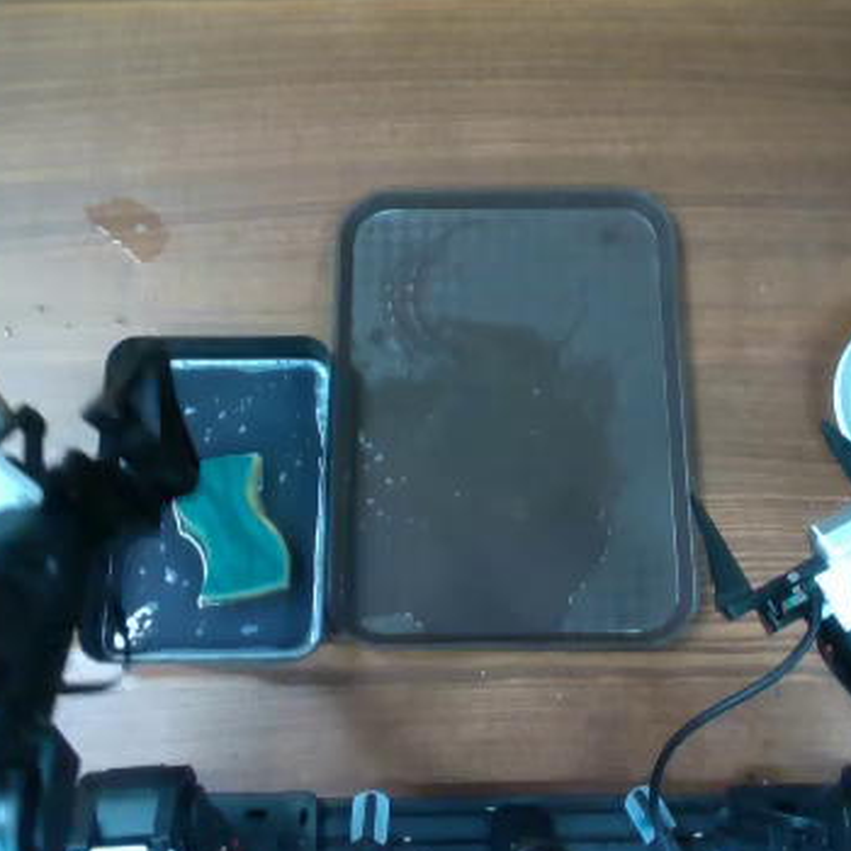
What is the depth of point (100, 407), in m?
0.549
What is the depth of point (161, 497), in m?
0.588
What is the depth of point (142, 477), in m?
0.576
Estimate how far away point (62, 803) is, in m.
0.486
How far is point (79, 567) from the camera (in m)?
0.550
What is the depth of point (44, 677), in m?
0.511
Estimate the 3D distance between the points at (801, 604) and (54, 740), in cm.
42.7
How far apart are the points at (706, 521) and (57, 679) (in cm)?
40.1
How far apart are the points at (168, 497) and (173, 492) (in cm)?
0.6
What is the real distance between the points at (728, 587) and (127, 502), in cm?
36.1
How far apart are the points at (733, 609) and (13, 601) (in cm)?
41.3
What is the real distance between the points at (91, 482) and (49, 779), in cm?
14.3
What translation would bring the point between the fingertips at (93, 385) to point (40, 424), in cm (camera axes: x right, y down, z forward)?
-3.9, 2.2, 2.0
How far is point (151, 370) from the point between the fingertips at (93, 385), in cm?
5.6
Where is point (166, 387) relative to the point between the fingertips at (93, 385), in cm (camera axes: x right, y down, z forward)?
5.0, 0.2, -2.9
